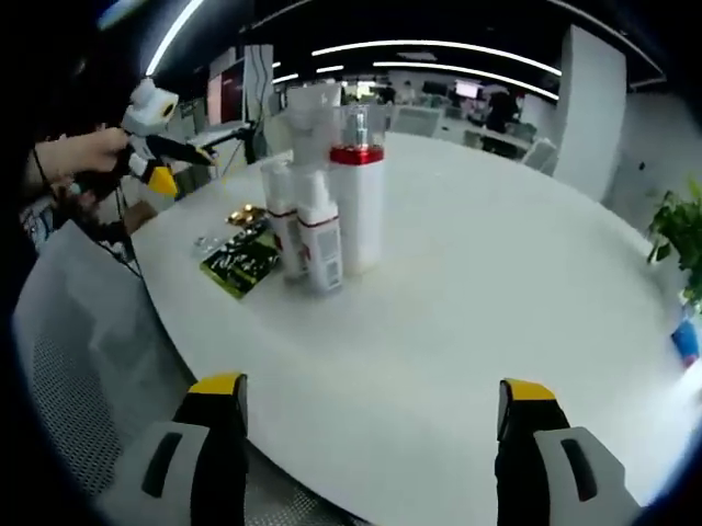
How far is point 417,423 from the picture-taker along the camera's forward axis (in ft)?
0.445

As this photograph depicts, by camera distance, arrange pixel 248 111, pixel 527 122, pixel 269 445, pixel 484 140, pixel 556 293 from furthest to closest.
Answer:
pixel 527 122 → pixel 484 140 → pixel 248 111 → pixel 556 293 → pixel 269 445

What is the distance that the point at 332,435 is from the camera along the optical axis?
0.425ft

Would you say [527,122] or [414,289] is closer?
[414,289]

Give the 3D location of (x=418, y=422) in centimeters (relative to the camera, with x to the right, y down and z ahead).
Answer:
(3.8, 10.7, 13.6)

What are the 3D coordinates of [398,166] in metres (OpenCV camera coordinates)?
(0.089, -0.275, 0.552)

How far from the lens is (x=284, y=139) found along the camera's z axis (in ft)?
10.054

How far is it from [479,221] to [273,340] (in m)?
0.343

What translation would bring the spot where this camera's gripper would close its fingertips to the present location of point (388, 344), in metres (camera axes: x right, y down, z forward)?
(0.009, 0.005, 0.059)

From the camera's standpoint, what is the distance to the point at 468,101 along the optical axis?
8.649ft

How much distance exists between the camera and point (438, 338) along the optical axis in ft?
0.622

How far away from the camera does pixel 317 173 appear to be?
15.3 cm

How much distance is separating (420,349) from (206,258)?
0.297 metres

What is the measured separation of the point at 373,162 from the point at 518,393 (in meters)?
0.178

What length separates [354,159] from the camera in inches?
6.38

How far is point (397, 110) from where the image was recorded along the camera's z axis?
144.0 centimetres

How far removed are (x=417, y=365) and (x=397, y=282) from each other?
9.4cm

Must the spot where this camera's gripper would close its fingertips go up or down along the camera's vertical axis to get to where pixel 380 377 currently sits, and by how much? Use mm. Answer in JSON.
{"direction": "down", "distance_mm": 26}

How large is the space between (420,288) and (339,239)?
0.100 meters

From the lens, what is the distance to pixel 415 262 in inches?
10.37

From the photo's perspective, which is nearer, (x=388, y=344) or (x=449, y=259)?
(x=388, y=344)

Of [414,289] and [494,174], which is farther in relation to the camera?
[494,174]

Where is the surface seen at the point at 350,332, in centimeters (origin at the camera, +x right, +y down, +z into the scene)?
(-1.2, 5.2, 19.5)

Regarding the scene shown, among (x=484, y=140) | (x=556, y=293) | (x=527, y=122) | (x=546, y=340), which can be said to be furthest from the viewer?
(x=527, y=122)

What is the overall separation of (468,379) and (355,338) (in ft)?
0.333

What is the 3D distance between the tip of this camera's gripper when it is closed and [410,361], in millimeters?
56

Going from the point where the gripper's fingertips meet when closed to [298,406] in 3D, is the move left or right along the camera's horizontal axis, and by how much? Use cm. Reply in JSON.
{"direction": "left", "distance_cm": 5.9}
